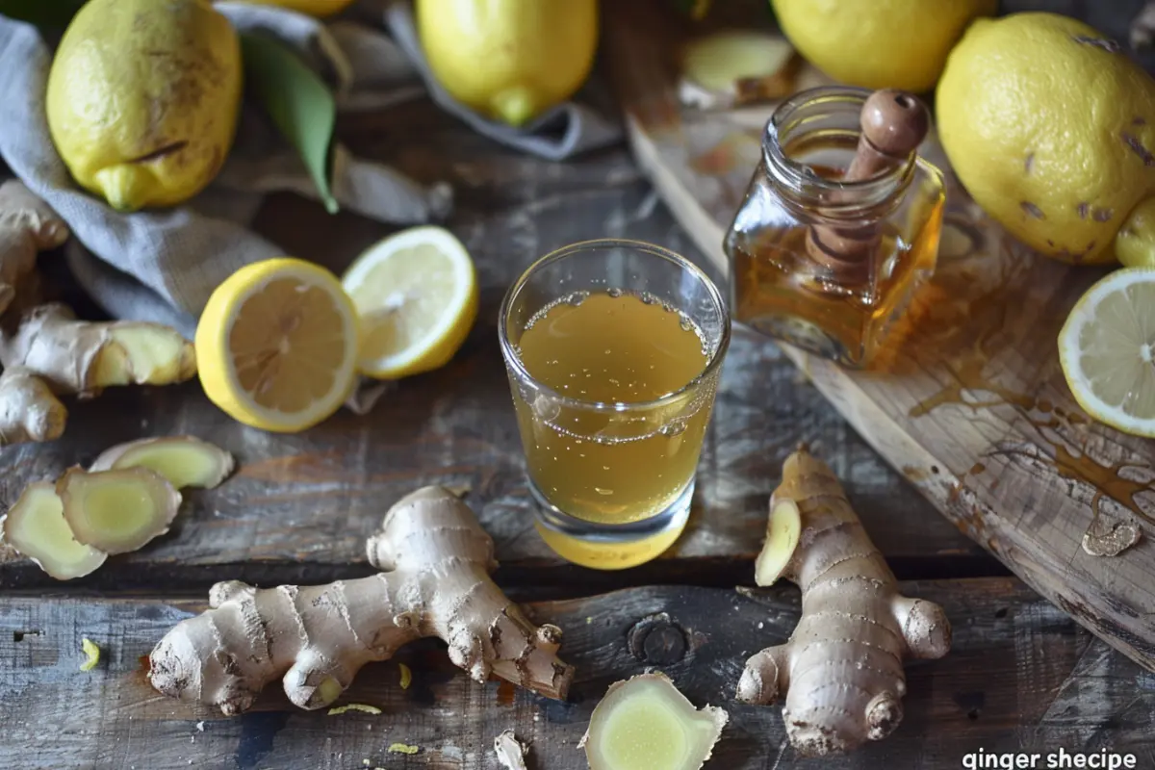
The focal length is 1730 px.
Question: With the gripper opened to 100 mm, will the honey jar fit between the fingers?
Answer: Yes.

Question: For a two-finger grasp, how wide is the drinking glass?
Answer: The span of the drinking glass from edge to edge is 64 mm.

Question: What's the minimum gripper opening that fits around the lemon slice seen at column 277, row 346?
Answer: Measured across, the lemon slice seen at column 277, row 346 comes to 57 mm.

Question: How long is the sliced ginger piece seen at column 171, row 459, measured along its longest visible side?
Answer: The overall length of the sliced ginger piece seen at column 171, row 459 works out to 45 mm.

